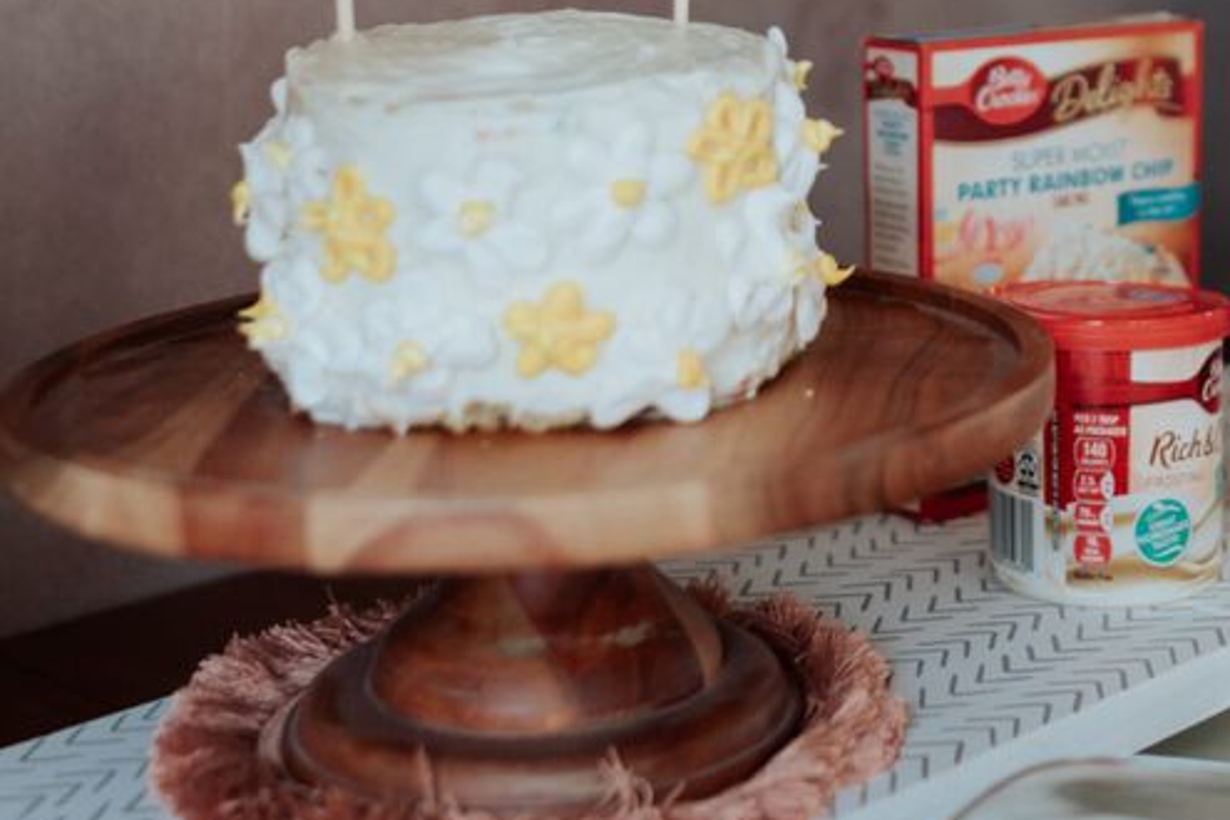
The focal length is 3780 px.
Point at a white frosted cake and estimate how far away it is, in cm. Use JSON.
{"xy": [533, 222], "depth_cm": 107.3}
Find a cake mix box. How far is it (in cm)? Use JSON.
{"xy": [1037, 160], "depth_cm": 145.4}
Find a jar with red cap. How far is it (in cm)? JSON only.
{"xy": [1119, 448], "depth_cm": 127.4}
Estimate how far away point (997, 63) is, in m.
1.44
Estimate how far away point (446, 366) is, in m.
1.07
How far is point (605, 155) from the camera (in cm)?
108.0
